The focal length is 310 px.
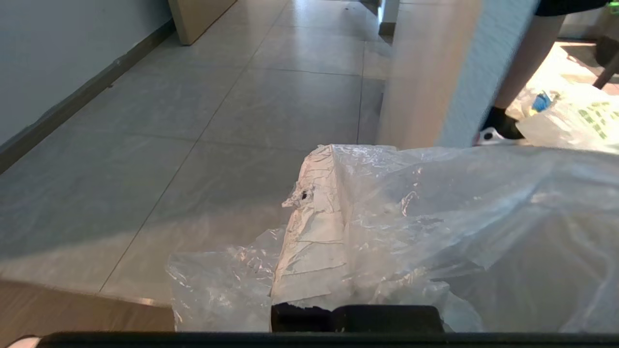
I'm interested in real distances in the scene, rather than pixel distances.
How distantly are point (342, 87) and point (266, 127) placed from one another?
475mm

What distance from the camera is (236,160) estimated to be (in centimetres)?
114.8

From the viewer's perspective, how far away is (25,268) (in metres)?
0.844

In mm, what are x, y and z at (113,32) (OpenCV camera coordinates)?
(-983, -716, 1550)

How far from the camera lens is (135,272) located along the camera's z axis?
0.837 meters

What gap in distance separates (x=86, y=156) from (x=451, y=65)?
4.282 ft

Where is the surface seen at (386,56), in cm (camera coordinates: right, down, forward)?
(43.2, -67.6, 176.8)

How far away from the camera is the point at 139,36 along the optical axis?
1735mm

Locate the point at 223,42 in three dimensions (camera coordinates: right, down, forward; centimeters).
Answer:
(-53.1, -81.8, 191.3)

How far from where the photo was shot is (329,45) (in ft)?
6.167

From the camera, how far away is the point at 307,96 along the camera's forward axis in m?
1.463

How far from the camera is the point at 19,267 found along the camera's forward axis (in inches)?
33.41

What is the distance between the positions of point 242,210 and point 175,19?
1.378 metres

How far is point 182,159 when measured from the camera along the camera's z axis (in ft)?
3.781

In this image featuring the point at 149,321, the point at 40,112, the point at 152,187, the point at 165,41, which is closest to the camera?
the point at 149,321

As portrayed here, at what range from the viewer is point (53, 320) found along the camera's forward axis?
2.459 ft

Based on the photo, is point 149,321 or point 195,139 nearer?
point 149,321

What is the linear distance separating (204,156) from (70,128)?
0.622 m

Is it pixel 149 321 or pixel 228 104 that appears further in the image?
pixel 228 104

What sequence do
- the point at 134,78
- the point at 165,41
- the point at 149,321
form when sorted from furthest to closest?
the point at 165,41 → the point at 134,78 → the point at 149,321

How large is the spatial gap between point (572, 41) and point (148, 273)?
8.554 feet

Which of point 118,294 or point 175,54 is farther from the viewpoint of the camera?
point 175,54

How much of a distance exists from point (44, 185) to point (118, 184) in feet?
0.841
